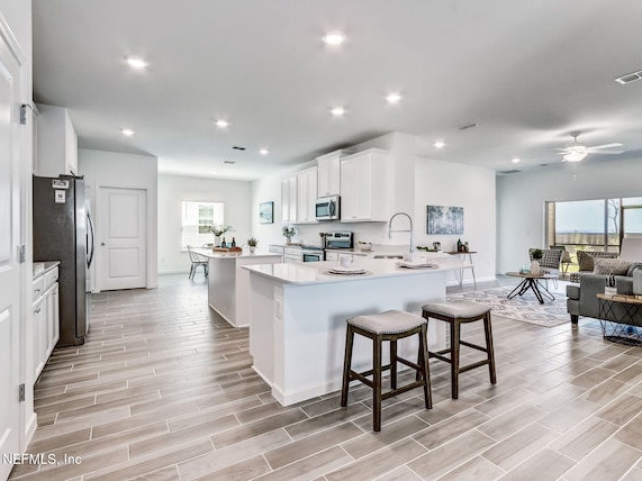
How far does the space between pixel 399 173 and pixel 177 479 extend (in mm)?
4637

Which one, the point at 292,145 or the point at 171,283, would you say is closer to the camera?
the point at 292,145

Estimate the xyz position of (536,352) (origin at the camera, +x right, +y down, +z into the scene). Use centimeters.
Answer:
(211, 109, 344)

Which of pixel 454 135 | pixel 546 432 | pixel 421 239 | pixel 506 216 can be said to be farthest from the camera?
pixel 506 216

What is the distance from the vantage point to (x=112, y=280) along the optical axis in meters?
6.74

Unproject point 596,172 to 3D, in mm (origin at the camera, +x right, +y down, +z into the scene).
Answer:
(5982, -1478, 7656)

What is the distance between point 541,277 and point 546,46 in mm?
3786

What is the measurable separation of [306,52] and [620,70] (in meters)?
2.91

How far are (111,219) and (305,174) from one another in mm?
3885

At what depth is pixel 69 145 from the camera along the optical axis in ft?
15.5

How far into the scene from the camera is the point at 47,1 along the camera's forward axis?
230 centimetres

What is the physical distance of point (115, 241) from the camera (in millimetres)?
6782

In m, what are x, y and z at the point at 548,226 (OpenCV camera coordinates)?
(5.56, -0.34, 8.61)

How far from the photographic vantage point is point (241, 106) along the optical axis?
13.9 feet

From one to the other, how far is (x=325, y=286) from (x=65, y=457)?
1.76 metres

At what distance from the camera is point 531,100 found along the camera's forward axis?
13.2ft

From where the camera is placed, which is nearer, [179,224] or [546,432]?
[546,432]

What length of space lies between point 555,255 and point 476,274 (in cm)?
168

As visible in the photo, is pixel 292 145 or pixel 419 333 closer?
pixel 419 333

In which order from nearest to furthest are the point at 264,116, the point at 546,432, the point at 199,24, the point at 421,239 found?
the point at 546,432
the point at 199,24
the point at 264,116
the point at 421,239

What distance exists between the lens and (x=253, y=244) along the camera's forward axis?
5051 mm

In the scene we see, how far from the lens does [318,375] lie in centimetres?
254

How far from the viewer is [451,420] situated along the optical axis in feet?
7.25
